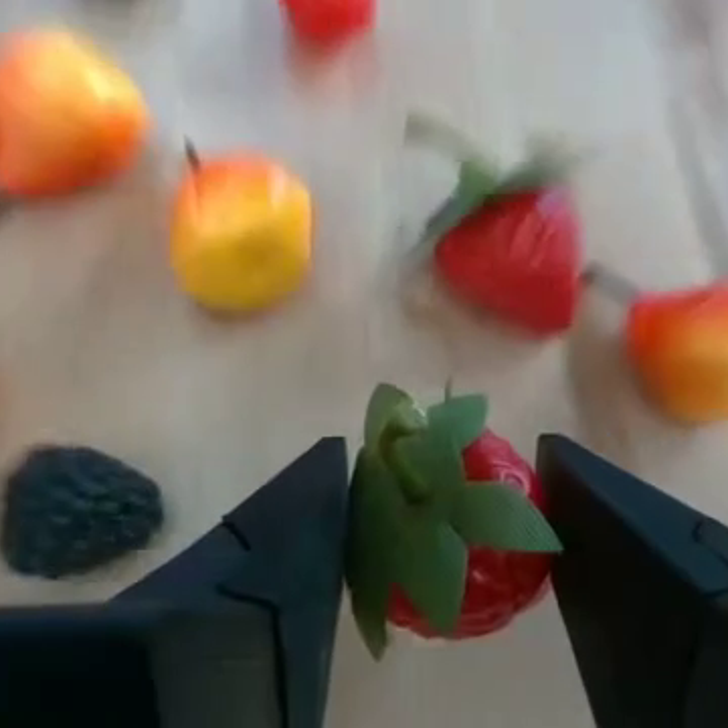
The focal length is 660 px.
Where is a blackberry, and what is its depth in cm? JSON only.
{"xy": [81, 512], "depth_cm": 11.0}
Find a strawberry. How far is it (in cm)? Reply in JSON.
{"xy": [453, 530], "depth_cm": 8.3}
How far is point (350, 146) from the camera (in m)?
0.163
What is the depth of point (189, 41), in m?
0.168
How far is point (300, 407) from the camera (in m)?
0.138
